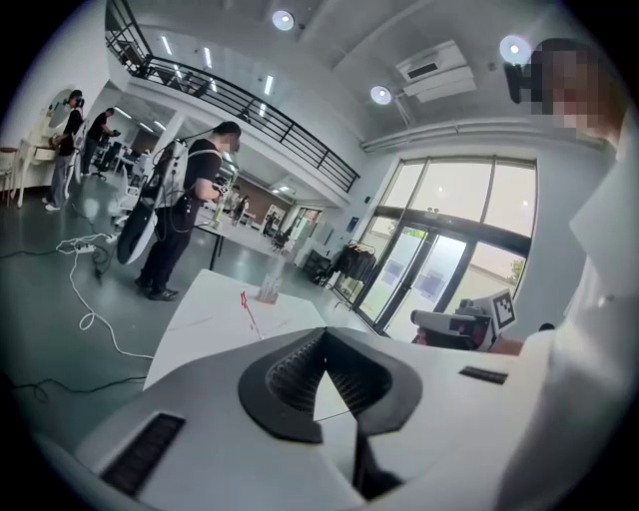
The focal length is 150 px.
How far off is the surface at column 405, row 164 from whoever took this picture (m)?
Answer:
3.80 metres
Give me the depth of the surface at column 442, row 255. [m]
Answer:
2.40 metres
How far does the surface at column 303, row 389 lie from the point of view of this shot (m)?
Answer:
0.07 metres
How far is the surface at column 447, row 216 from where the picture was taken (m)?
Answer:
2.42 metres
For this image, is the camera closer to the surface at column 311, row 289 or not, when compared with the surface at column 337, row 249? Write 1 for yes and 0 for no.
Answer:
1
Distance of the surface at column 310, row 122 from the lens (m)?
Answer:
3.51 metres
